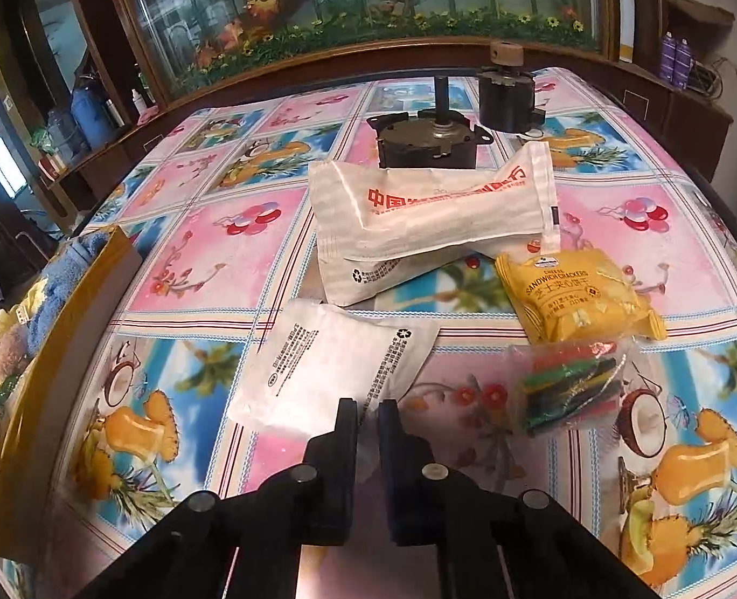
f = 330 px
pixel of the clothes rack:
Clothes rack not found
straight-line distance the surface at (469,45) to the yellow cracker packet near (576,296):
117.3 cm
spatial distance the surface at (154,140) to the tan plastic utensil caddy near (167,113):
Not in view
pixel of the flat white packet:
(328,366)
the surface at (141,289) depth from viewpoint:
22.6 cm
